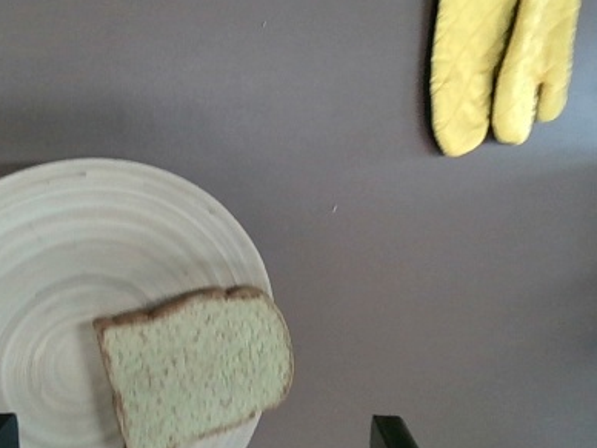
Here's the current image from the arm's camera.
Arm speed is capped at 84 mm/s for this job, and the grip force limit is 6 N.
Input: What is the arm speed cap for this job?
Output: 84 mm/s
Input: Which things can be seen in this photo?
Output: A slice of bread on a round plate, yellow oven mitts and the tips of a gripper on a grey surface.
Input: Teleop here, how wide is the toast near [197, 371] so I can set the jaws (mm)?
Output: 145 mm
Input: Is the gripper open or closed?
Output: Open
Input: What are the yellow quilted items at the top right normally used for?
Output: Protecting hands from heat
